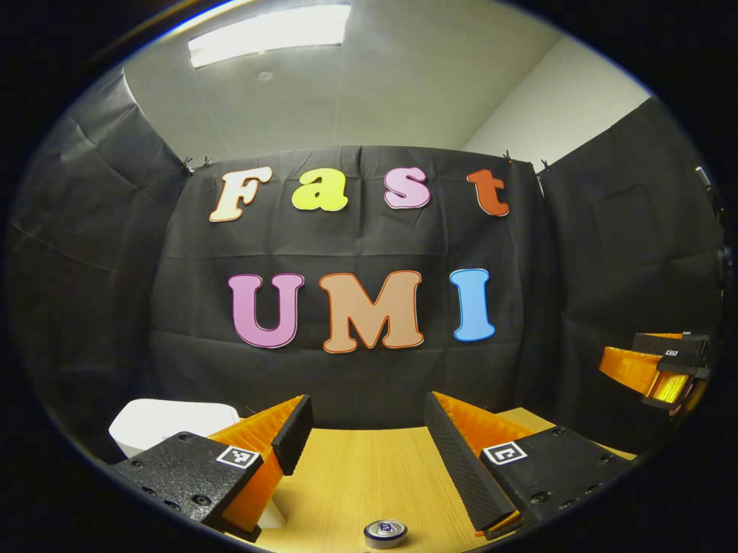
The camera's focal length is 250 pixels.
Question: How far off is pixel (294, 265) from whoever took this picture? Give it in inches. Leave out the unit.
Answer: 32.6

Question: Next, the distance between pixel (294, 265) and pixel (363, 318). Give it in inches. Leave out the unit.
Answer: 12.5

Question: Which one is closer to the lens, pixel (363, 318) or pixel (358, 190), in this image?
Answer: pixel (363, 318)

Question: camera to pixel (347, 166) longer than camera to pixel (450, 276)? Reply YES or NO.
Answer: YES

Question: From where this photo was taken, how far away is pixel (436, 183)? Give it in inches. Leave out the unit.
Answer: 34.5

